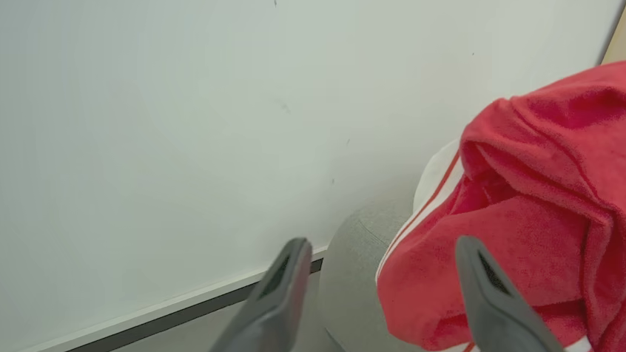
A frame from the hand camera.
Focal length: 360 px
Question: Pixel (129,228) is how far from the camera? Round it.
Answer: The estimated depth of pixel (129,228) from the camera is 25in.

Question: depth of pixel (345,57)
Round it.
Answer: The estimated depth of pixel (345,57) from the camera is 29in.

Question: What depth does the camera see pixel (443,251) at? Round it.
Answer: The scene depth at pixel (443,251) is 7in.

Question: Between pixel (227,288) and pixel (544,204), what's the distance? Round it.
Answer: Measured point to point, pixel (227,288) and pixel (544,204) are 29in apart.

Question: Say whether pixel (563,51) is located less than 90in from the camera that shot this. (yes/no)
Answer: Yes.

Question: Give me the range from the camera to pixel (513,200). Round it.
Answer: The range from the camera to pixel (513,200) is 6in.

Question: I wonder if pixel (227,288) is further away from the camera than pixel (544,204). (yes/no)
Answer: Yes.

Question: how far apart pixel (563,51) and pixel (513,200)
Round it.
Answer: A straight line from pixel (563,51) to pixel (513,200) would be 56in long.

